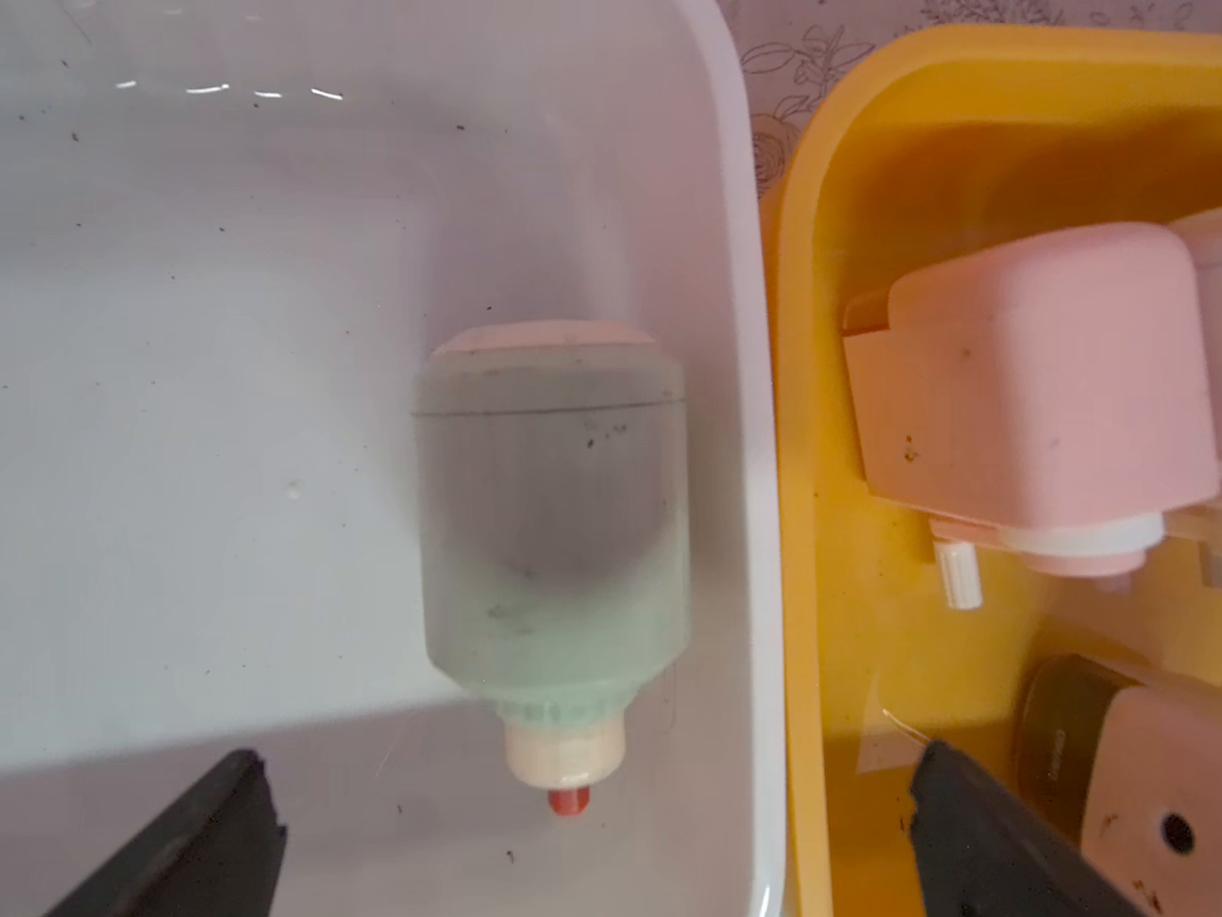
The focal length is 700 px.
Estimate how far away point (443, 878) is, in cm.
20.0
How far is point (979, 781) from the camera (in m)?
0.084
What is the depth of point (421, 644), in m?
0.198
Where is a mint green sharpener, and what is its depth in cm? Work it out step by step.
Position in the image: (554, 532)
Edge pixels: (421, 572), (689, 562)
Span in the image = sqrt((689 - 421)^2 + (572 - 562)^2) = 268 px
True span ≈ 4.9 cm
Distance from the camera = focal length * true span / span in the image = 700 * 4.9 / 268 = 12.8 cm
